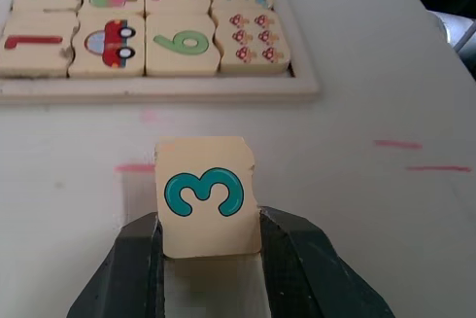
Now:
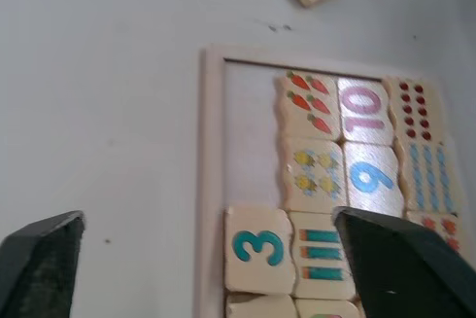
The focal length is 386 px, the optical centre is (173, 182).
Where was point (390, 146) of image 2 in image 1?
out of view
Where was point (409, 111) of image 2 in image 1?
out of view
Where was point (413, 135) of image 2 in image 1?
out of view
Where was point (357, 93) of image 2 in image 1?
out of view
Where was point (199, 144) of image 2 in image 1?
out of view
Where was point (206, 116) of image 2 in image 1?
out of view
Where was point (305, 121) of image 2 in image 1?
out of view
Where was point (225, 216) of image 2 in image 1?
out of view
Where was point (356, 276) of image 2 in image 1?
on the gripper
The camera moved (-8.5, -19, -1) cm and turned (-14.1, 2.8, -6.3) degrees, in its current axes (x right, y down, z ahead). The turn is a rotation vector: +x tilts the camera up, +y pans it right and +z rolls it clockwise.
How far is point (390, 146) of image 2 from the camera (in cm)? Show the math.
In image 1: out of view, so can't triangulate
Depth: about 18.4 cm
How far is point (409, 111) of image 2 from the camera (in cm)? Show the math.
In image 1: out of view, so can't triangulate
Depth: about 19.2 cm
